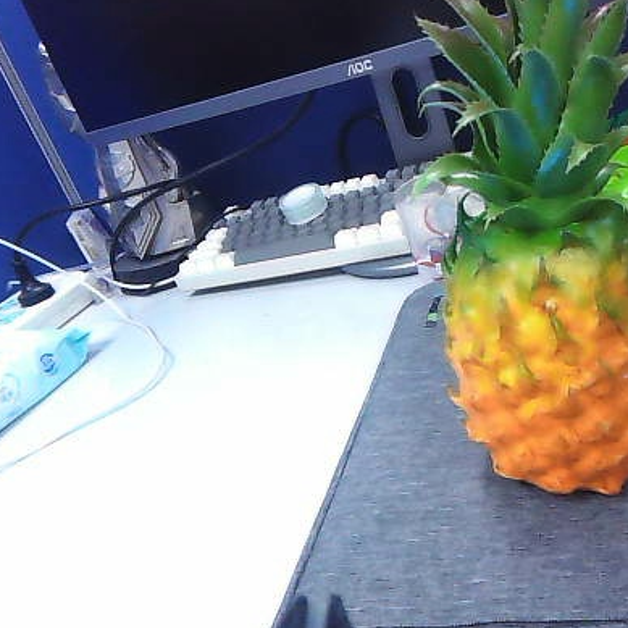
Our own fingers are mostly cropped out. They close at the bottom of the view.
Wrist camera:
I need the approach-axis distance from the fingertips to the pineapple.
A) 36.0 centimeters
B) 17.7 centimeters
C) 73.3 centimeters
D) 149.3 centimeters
B
